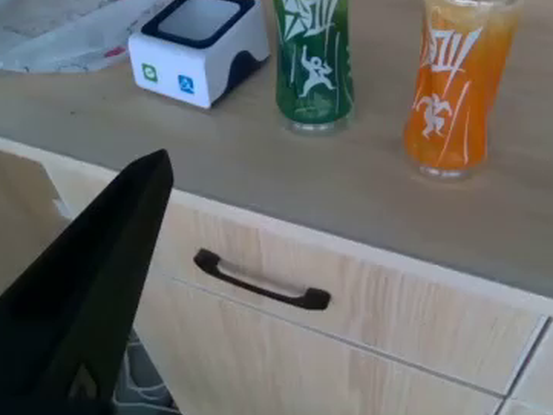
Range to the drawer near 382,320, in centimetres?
Depth: 42.6 centimetres.
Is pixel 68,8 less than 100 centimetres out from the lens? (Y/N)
Y
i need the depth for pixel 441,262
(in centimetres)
Its depth is about 35.7 centimetres.
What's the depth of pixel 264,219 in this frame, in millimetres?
Roughly 402 millimetres.
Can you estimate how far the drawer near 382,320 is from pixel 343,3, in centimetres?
My estimate is 26.0 centimetres.
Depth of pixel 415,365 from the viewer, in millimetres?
About 461 millimetres.
